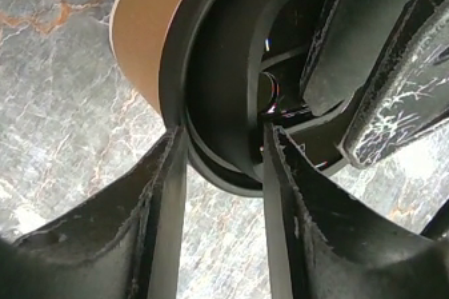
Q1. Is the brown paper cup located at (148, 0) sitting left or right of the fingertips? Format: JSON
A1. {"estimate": "left"}

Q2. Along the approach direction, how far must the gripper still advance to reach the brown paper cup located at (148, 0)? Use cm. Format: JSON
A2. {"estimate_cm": 5.1}

